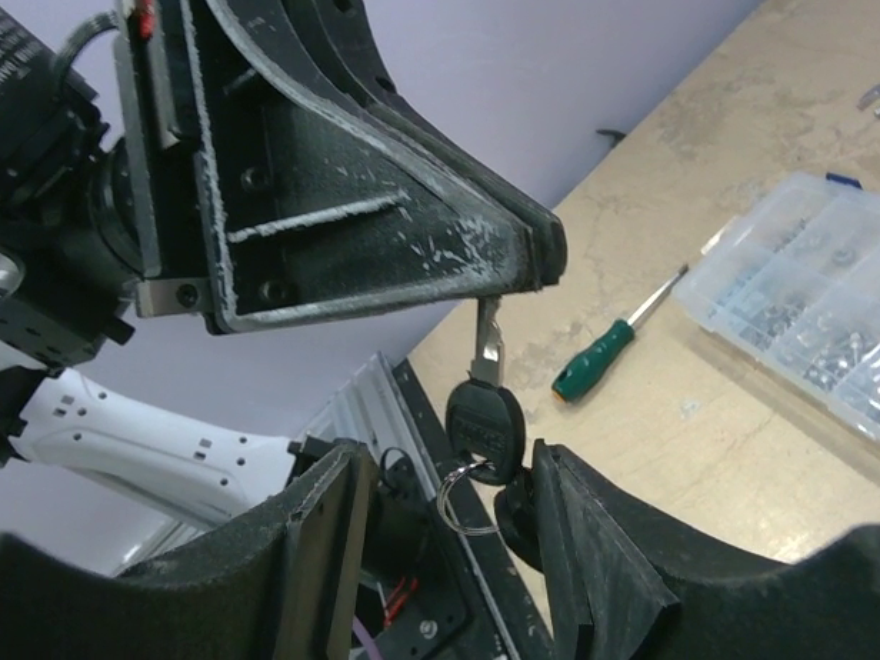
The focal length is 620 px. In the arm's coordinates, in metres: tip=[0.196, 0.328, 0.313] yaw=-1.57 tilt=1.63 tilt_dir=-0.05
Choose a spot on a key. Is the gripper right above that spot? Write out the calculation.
Key: pixel (485, 416)
Going straight down, the gripper lands at: (451, 435)
Gap right in the picture ≈ 0.012 m
Gap up in the picture ≈ -0.003 m
Picture right, in the arm's axes = (cos(yaw), sin(yaw)) = (cos(-1.57), sin(-1.57)) = (0.001, -1.000)
Picture up, in the arm's axes = (-sin(yaw), cos(yaw)) = (1.000, 0.001)
Move = gap right * picture right + gap up * picture up = 0.012 * (0.001, -1.000) + (-0.003) * (1.000, 0.001) = (-0.003, -0.012) m
Target = tip + move = (0.196, 0.328) + (-0.003, -0.012) = (0.193, 0.316) m
Length of the move = sqrt((-0.003)^2 + (-0.012)^2) = 0.012 m
Lined up (within 0.02 m)? 0.012 < 0.02, so yes
